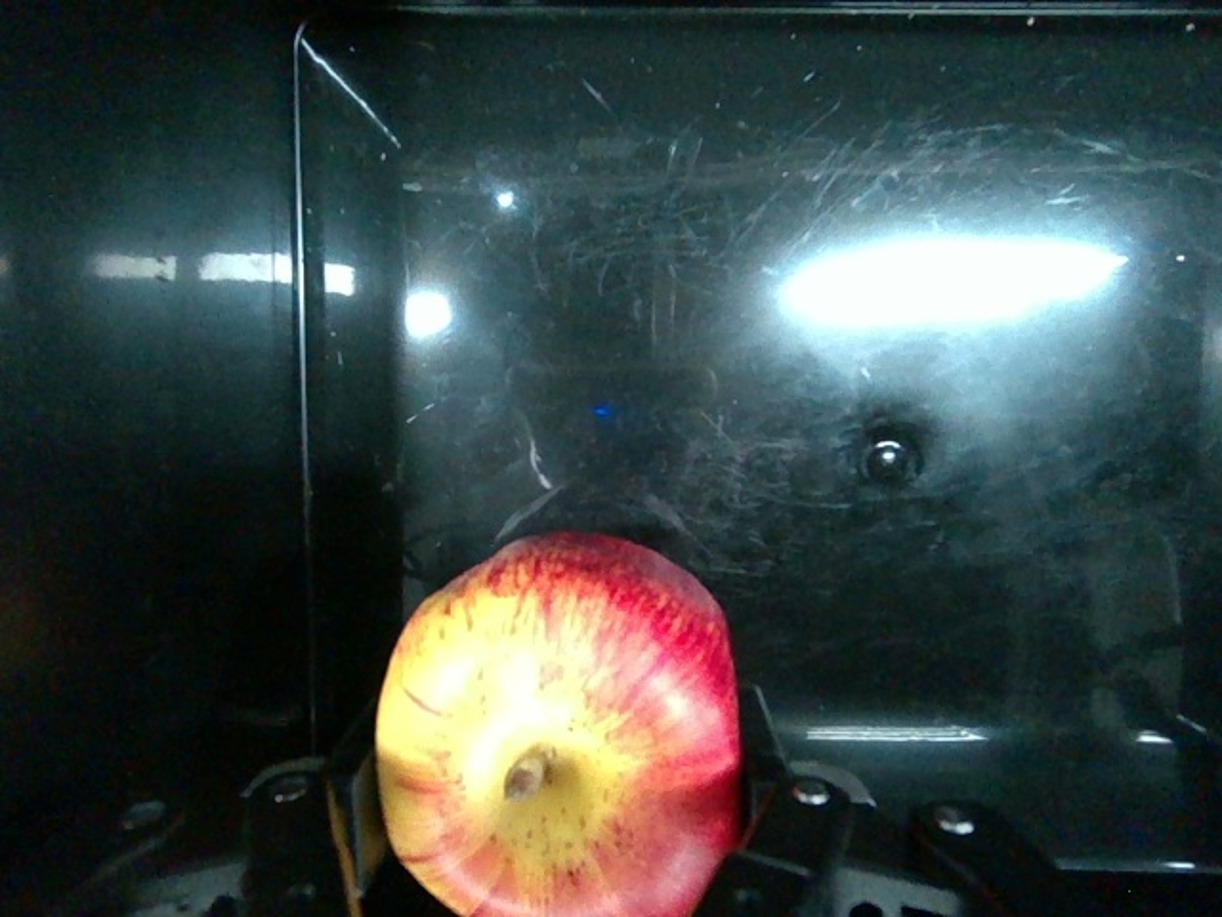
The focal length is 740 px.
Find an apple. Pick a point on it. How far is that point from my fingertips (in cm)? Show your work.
Where the fingertips would meet: at (570, 746), depth ≈ 16.4 cm
Apple: at (558, 705), depth ≈ 11.8 cm
Ahead = object depth - fingertip depth = 11.8 - 16.4 = -4.6 cm
Right of the fingertips ≈ 0.1 cm
Down from the fingertips ≈ -2.4 cm
Straight-line distance = √(ahead² + right² + down²) = √((-4.6)² + 0.1² + (-2.4)²) = 5.2 cm
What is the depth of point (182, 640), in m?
0.14
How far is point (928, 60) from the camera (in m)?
0.18
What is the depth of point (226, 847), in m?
0.11
